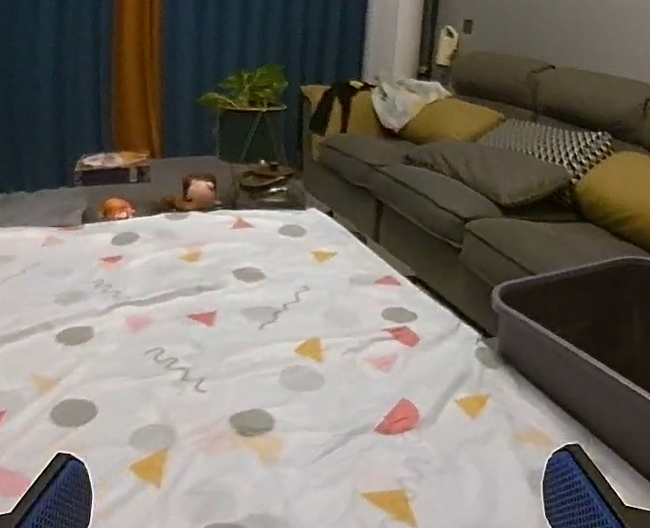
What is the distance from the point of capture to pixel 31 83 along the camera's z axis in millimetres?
2858

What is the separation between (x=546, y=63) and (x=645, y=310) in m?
2.389

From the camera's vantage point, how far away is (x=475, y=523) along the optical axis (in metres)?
0.276

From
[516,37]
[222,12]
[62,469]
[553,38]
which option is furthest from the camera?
[222,12]

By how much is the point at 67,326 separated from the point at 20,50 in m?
3.087

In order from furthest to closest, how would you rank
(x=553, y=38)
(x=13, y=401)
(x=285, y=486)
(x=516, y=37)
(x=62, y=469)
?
(x=516, y=37) > (x=553, y=38) > (x=13, y=401) > (x=285, y=486) > (x=62, y=469)

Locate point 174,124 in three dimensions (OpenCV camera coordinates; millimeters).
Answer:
(-925, -869, 3314)

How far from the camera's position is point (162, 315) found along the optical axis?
466 mm

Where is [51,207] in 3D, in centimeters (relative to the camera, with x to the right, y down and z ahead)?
(-148.1, -32.7, 279.4)

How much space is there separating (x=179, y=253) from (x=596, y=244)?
145.0cm

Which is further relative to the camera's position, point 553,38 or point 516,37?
point 516,37

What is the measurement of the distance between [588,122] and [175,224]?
2047 millimetres

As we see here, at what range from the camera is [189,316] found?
0.470 m

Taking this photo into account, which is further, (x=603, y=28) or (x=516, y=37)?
(x=516, y=37)

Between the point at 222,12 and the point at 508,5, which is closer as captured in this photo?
the point at 508,5

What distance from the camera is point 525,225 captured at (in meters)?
1.686

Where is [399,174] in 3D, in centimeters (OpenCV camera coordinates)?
(29.1, -35.4, 217.7)

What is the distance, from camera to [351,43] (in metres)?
3.566

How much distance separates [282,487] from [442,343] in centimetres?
21.2

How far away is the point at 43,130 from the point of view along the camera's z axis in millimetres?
2989

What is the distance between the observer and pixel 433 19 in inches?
137.43

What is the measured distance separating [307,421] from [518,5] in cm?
304.7

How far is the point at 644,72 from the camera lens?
2061 millimetres
